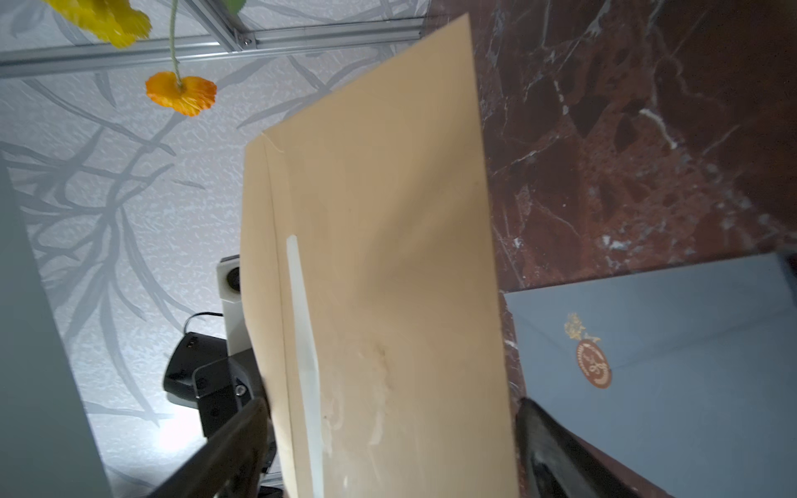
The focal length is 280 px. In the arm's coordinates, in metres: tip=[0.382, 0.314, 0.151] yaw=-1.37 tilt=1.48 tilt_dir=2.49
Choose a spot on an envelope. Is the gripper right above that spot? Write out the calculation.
Envelope: at (657, 357)
Where the gripper would land: (789, 355)
Error right in the image ≈ -0.002 m
Error up in the image ≈ -0.052 m
Image right, in the arm's axes = (cos(yaw), sin(yaw)) = (cos(-1.37), sin(-1.37)) = (0.199, -0.980)
Image up, in the arm's axes = (-sin(yaw), cos(yaw)) = (0.980, 0.199)
Move = error right · image right + error up · image up = -0.002 · (0.199, -0.980) + (-0.052) · (0.980, 0.199) = (-0.051, -0.008) m
Target = tip + move = (0.382, 0.314) + (-0.051, -0.008) = (0.331, 0.306) m
Distance to move = √((-0.051)² + (-0.008)²) = 0.052 m
Lined up (within 0.02 m)? 0.052 ≥ 0.02, so no
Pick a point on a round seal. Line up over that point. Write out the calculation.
Round seal: at (593, 364)
Where the gripper would land: (789, 355)
Error right in the image ≈ 0.000 m
Error up in the image ≈ -0.102 m
Image right, in the arm's axes = (cos(yaw), sin(yaw)) = (cos(-1.37), sin(-1.37)) = (0.199, -0.980)
Image up, in the arm's axes = (-sin(yaw), cos(yaw)) = (0.980, 0.199)
Move = error right · image right + error up · image up = 0.000 · (0.199, -0.980) + (-0.102) · (0.980, 0.199) = (-0.100, -0.020) m
Target = tip + move = (0.382, 0.314) + (-0.100, -0.020) = (0.282, 0.294) m
Distance to move = √((-0.100)² + (-0.020)²) = 0.102 m
Lined up to begin with (within 0.02 m)? 0.102 ≥ 0.02, so no
